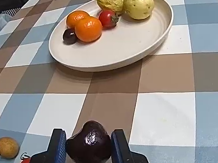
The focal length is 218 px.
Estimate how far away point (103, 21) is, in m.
0.34
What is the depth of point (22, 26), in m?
0.51
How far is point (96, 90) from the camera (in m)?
0.27
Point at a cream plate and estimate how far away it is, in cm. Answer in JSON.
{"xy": [152, 49], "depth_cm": 25.4}
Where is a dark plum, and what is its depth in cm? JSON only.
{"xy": [88, 148], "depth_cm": 11.4}
